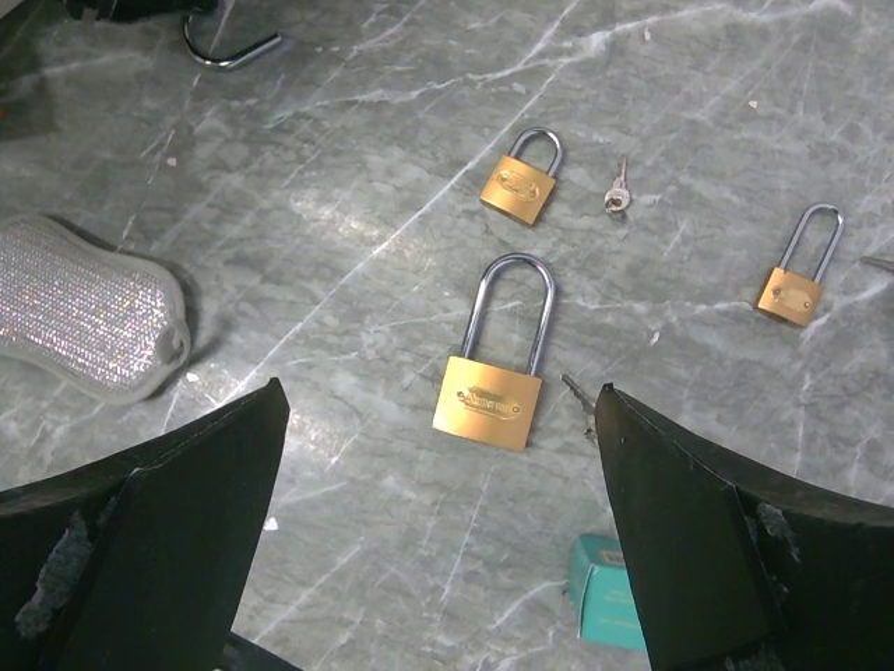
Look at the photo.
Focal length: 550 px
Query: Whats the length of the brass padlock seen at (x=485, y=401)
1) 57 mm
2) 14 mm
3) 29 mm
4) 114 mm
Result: 4) 114 mm
